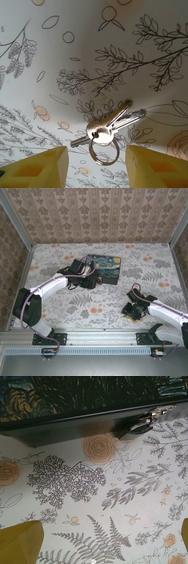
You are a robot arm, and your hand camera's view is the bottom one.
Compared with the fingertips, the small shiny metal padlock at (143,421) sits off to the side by 2.9 cm right.
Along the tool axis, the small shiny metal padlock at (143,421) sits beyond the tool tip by 7.3 cm.
